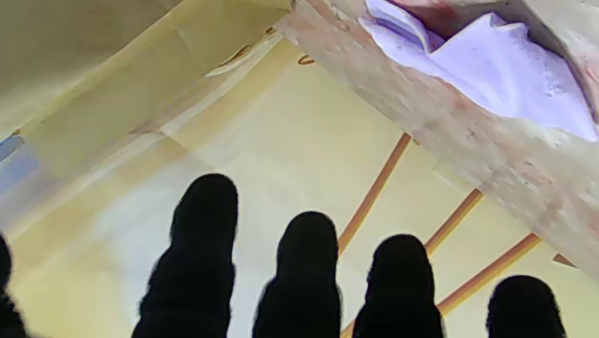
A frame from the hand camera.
> In this picture, how far from the camera is the crumpled lavender sock at pixel (487, 69) (centimeters)?
27.2
> what depth is the spot at pixel (502, 14) at
In centimeters, please.
26.4
> What's the z-distance of the spot at pixel (437, 249) from the camera (centimeters)?
52.4
> Which is the more faraway one, the spot at pixel (38, 56) or the spot at pixel (100, 207)?
spot at pixel (100, 207)
